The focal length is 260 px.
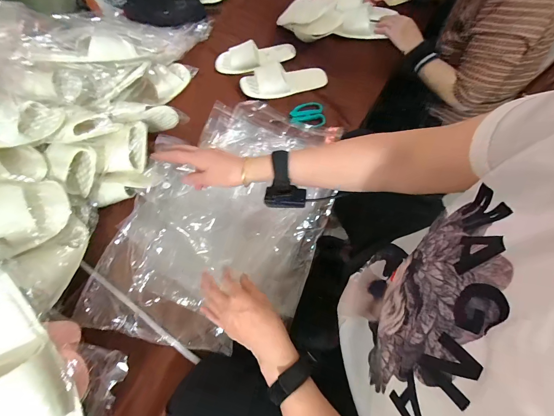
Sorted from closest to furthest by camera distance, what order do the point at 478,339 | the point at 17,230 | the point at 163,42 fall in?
the point at 478,339 → the point at 17,230 → the point at 163,42

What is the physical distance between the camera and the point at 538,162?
0.20m

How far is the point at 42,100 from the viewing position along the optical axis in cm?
48.8

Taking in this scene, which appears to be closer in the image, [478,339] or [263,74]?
[478,339]

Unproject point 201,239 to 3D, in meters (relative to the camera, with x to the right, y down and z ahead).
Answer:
(-0.140, 0.059, 0.474)

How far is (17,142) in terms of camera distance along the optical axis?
43.1cm

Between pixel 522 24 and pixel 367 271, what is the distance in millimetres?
659

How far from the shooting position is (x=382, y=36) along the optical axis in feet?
2.55

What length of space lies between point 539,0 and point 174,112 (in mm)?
863

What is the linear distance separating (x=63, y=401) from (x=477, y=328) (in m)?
0.47

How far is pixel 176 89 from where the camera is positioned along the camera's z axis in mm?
718

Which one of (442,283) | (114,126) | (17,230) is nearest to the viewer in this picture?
(442,283)

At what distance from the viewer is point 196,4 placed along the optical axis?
0.88 metres

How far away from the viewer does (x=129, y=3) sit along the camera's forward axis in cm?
91.1

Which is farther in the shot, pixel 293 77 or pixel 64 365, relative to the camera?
pixel 293 77

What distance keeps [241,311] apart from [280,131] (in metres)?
0.43

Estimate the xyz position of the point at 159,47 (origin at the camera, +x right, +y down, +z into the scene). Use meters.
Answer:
(-0.336, -0.456, 0.732)

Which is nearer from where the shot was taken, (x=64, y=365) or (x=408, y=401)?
(x=408, y=401)

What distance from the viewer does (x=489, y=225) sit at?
0.746ft

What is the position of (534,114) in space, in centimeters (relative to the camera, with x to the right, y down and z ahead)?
(21.0, -7.6, 21.0)

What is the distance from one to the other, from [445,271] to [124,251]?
0.51m

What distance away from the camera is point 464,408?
0.18 meters
